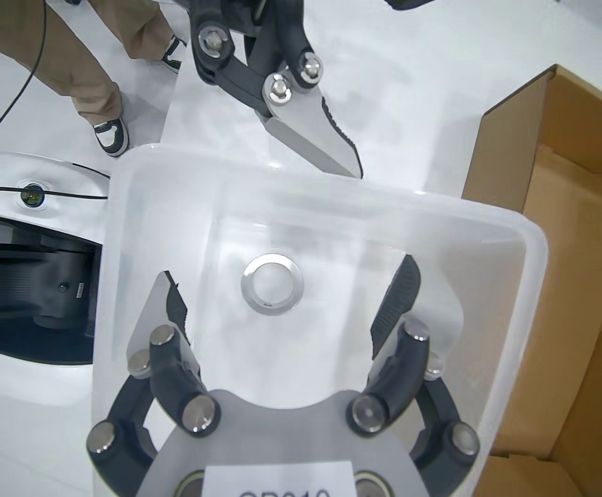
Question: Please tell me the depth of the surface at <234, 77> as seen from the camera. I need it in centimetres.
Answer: The surface at <234, 77> sits about 8.3 centimetres away.

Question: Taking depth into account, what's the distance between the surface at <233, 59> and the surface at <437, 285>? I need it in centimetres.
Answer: approx 11.5 centimetres

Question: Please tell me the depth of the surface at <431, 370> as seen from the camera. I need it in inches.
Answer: Around 2.9 inches.

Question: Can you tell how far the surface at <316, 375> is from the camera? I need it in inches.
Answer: I'd say 7.7 inches.

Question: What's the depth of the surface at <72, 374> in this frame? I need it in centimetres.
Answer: Close to 70.9 centimetres.

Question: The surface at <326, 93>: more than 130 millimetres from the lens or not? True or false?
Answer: True.

